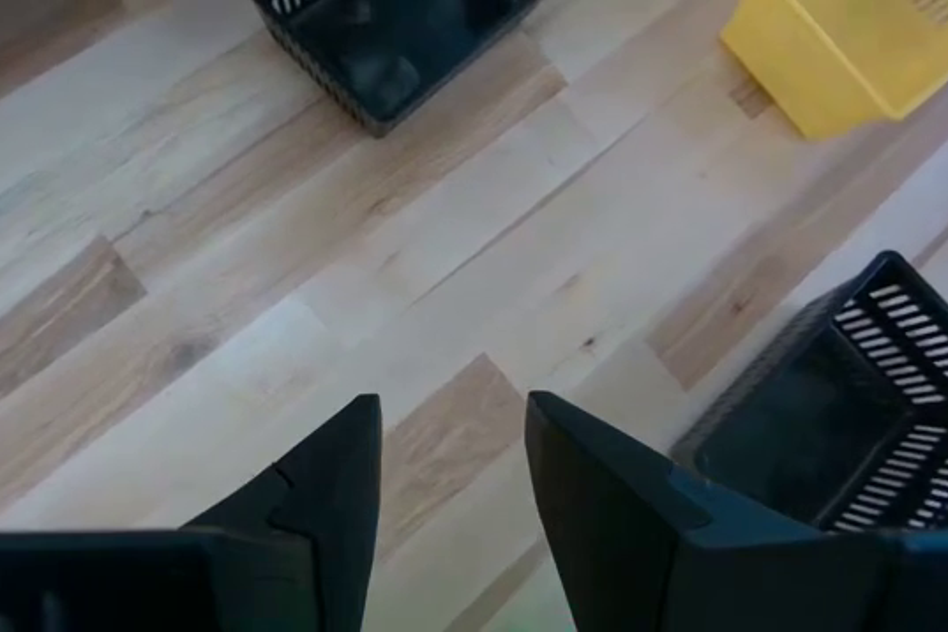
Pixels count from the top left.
end effector aim correction toward the black basket at pixel column 828, row 435 (centimetres; count right and down as positive) = [23, 11]
wrist-cam vertical offset from the tool axis to the yellow basket at pixel column 832, row 64 (centimetres; positive means down) = -8
the yellow basket at pixel column 832, row 64 side relative to gripper (left/right) = right
